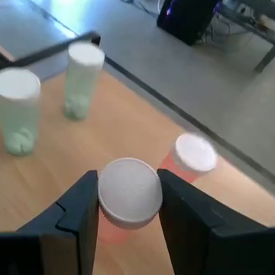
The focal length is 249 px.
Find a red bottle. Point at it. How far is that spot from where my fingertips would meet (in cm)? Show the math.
Where the fingertips would meet: at (129, 180), depth ≈ 10.9 cm
Red bottle: at (129, 194), depth ≈ 8.9 cm
Ahead = object depth - fingertip depth = 8.9 - 10.9 = -2.0 cm
Right of the fingertips ≈ -0.2 cm
Down from the fingertips ≈ 0.2 cm
Distance = √(ahead² + right² + down²) = √((-2.0)² + (-0.2)² + 0.2²) = 2.0 cm
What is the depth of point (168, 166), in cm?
15.2
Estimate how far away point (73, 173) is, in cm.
18.6
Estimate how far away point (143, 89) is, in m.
1.940
